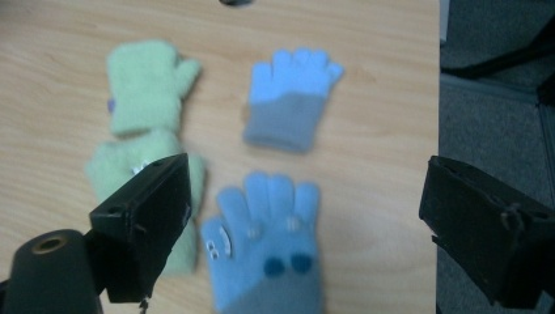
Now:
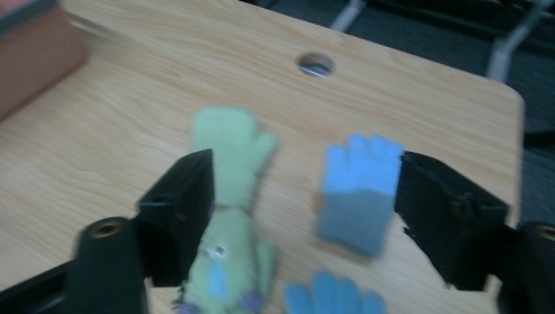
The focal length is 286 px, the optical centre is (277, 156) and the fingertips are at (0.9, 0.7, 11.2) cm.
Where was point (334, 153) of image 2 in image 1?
[260, 69]
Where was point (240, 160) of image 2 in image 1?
[161, 87]
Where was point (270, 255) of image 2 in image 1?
[201, 168]
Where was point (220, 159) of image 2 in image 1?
[139, 89]
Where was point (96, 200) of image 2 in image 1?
[12, 152]
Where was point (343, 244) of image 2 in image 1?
[274, 146]
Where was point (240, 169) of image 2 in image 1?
[162, 95]
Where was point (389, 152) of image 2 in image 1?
[315, 60]
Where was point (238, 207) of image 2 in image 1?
[162, 127]
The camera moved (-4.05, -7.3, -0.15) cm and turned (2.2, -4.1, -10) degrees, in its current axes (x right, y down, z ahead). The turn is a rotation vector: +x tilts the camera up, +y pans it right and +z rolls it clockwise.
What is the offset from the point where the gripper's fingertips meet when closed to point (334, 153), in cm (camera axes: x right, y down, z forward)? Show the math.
Same point in image 1: (260, 69)
Lens distortion: small
Corrected for the turn = (260, 69) rotated by (-2.2, 4.1, 10) degrees = (295, 81)
Shift in y = 81 - 153 = -72 px
Pixels from centre = 81 - 156 = -75 px
Depth = (focal length * move down - pixels from centre * move ahead) / shift = (286 * (-7.3) - (-75) * (-0.15)) / (-72) = (-2087.8 - 11.25) / (-72) = -2099.05 / (-72) = 29.2 cm
Right of the camera = (x - centre x) * depth / focal length = (334 - 277) * 29.2 / 286 = 5.8 cm
Down from the camera = (y - centre y) * depth / focal length = (153 - 156) * 29.2 / 286 = -0.3 cm
From the fingertips = (right, down, depth) - fingertips = (5.8, -0.3, 29.2) - (0.9, 0.7, 11.2) = (4.9, -1.0, 18.0) cm
Would the fingertips close on that exact spot? no
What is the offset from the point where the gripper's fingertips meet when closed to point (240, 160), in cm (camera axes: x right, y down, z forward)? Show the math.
Same point in image 1: (161, 87)
Lens distortion: small
Corrected for the turn = (161, 87) rotated by (-2.2, 4.1, 10) degrees = (197, 83)
Shift in y = 83 - 160 = -77 px
Pixels from centre = 83 - 156 = -73 px
Depth = (focal length * move down - pixels from centre * move ahead) / shift = (286 * (-7.3) - (-73) * (-0.15)) / (-77) = (-2087.8 - 10.95) / (-77) = -2098.75 / (-77) = 27.3 cm
Right of the camera = (x - centre x) * depth / focal length = (240 - 277) * 27.3 / 286 = -3.5 cm
Down from the camera = (y - centre y) * depth / focal length = (160 - 156) * 27.3 / 286 = 0.4 cm
From the fingertips = (right, down, depth) - fingertips = (-3.5, 0.4, 27.3) - (0.9, 0.7, 11.2) = (-4.4, -0.3, 16.1) cm
Would the fingertips close on that exact spot? no
